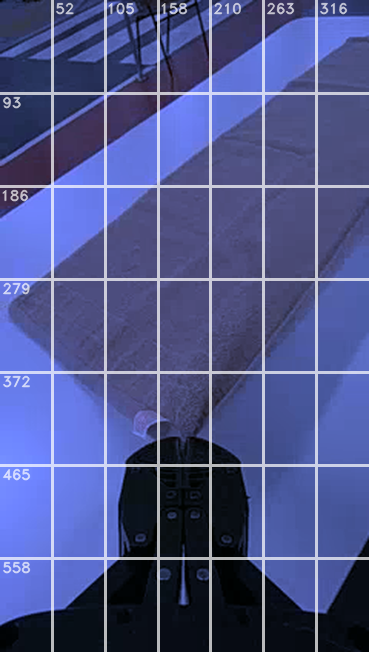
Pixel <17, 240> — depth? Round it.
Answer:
49 centimeters.
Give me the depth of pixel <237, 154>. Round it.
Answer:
49 centimeters.
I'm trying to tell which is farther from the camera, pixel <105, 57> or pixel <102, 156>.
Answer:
Pixel <105, 57>.
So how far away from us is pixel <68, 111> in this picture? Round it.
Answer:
306 centimeters.
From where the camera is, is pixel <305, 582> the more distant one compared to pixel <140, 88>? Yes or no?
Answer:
No.
